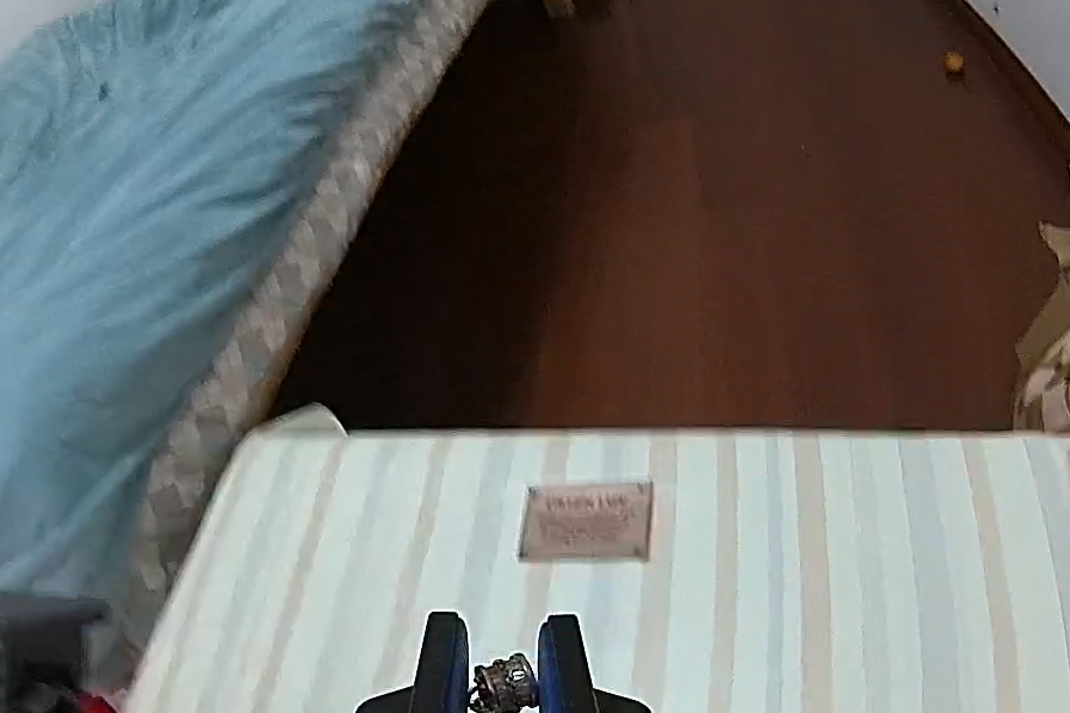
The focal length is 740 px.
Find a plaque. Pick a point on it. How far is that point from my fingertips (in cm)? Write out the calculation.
Where the fingertips would meet: pixel (506, 651), depth ≈ 12.9 cm
Plaque: pixel (587, 524), depth ≈ 40.8 cm
Forward = object depth - fingertip depth = 40.8 - 12.9 = 27.9 cm
Right of the fingertips ≈ 4.7 cm
Down from the fingertips ≈ 0.5 cm
Total distance = √(forward² + right² + down²) = √(27.9² + 4.7² + 0.5²) = 28.3 cm
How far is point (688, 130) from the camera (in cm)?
138.3
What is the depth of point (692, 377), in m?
1.02
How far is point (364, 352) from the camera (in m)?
1.30
